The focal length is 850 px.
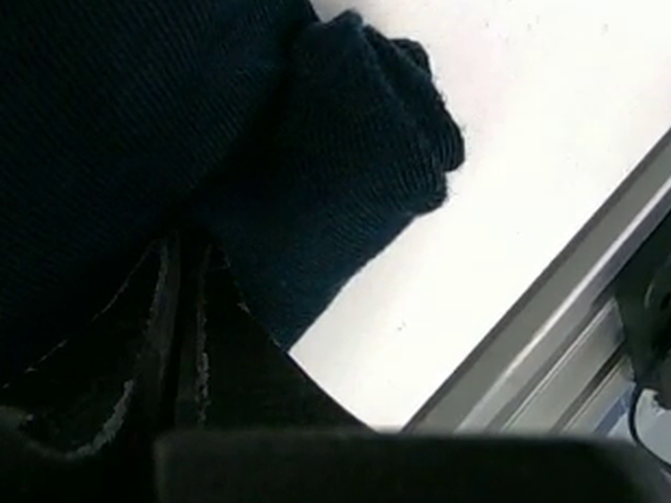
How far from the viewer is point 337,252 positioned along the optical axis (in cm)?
15.3

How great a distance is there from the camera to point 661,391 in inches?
12.11

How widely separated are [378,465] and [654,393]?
0.30 m

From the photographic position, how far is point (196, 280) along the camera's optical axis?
4.78 inches

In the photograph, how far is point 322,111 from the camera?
0.466 ft

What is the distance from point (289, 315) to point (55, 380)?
2.93 inches

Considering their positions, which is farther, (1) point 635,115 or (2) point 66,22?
(1) point 635,115

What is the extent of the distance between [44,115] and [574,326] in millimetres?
192

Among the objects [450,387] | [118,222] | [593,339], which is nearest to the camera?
[118,222]

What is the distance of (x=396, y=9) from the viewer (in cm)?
17.5

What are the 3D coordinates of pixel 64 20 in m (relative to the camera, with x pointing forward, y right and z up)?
(0.114, -0.038, 0.033)

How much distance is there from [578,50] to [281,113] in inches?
4.33

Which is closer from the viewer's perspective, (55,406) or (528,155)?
(55,406)

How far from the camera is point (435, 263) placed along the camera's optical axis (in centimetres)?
21.4

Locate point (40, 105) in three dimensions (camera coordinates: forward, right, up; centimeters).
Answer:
(11.8, -4.3, 2.1)

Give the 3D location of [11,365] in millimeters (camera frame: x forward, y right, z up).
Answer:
(132, -51, -18)

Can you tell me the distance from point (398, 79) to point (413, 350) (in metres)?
0.10

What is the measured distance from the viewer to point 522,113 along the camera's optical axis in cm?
21.7

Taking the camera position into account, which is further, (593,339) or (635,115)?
(593,339)

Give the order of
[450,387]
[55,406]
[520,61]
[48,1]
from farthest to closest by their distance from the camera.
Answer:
[450,387], [520,61], [48,1], [55,406]

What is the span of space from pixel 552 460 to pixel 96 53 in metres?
0.10

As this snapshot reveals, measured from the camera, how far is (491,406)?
25.2 centimetres

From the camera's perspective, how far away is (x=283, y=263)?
151 mm
